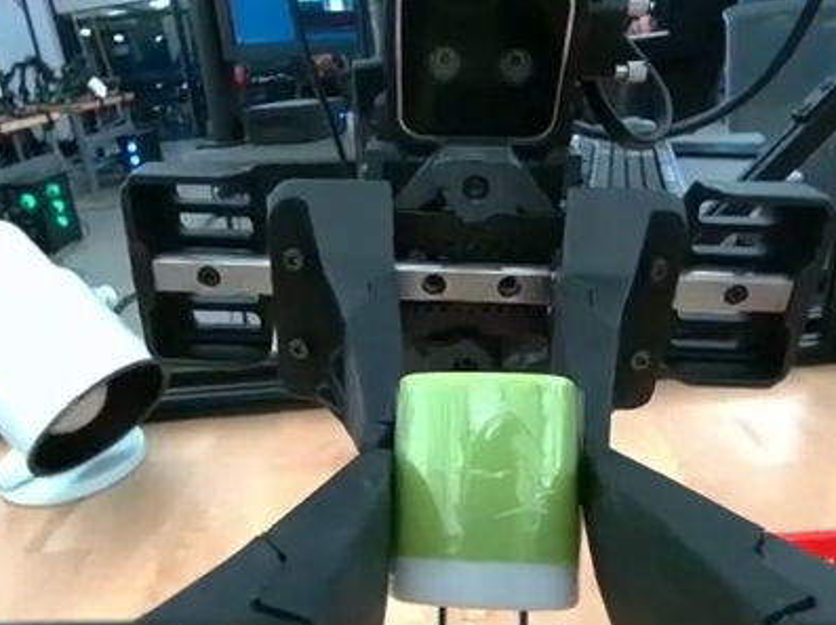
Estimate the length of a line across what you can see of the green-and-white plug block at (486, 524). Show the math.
Physical span ≈ 3.4 cm
Edges: (485, 606), (488, 373)
Span in pixels = √((488 - 485)² + (606 - 373)²) = 233 px
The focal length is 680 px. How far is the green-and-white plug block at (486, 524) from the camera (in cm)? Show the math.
Distance from the camera = focal length × physical span / span in pixels = 680 × 3.4 / 233 = 9.9 cm
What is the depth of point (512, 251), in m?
0.185
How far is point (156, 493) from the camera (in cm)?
47.0
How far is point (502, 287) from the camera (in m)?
0.184
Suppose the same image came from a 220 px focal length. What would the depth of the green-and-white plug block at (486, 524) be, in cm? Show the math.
Distance from the camera = focal length × physical span / span in pixels = 220 × 3.4 / 233 = 3.2 cm
